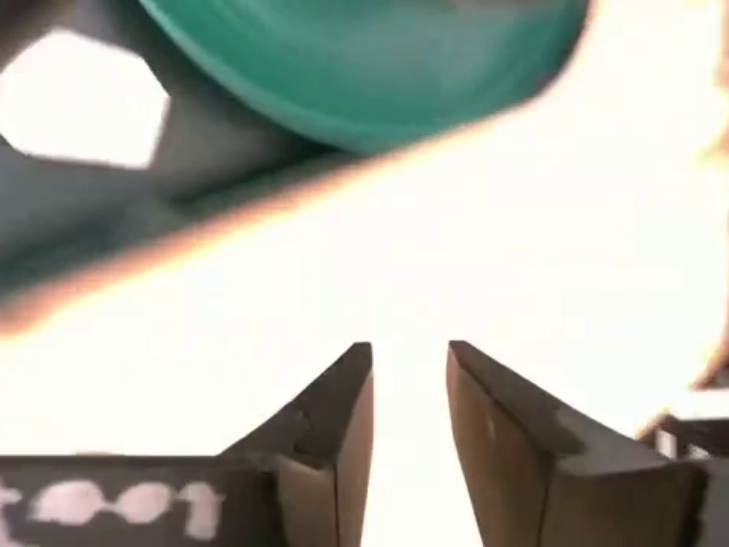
distance from camera to the spot at (354, 167) (m): 0.25
camera range to the spot at (690, 193) (m): 0.42
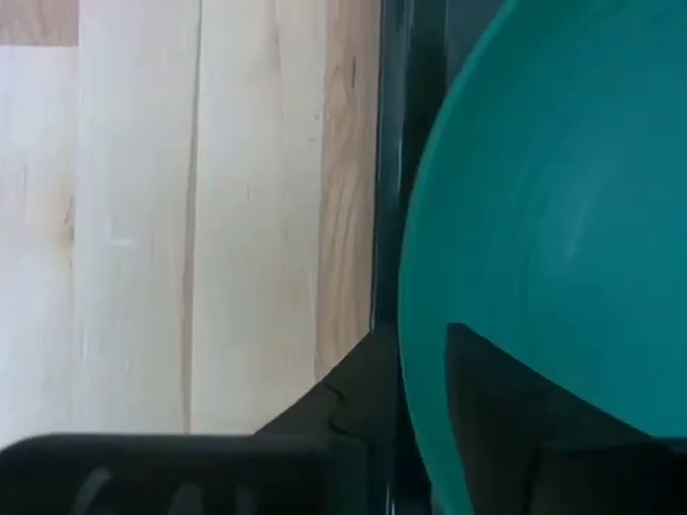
distance from camera to the spot at (251, 39) (m): 0.16
camera range to the spot at (72, 389) (m): 0.17
